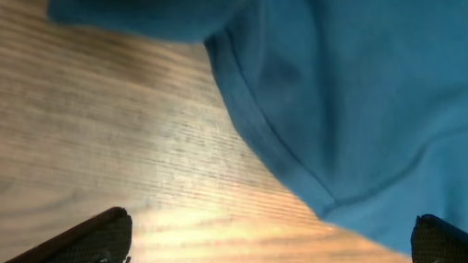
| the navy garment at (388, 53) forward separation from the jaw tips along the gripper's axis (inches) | 2.7 |
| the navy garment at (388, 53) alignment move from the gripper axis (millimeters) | right 54, up 38 |
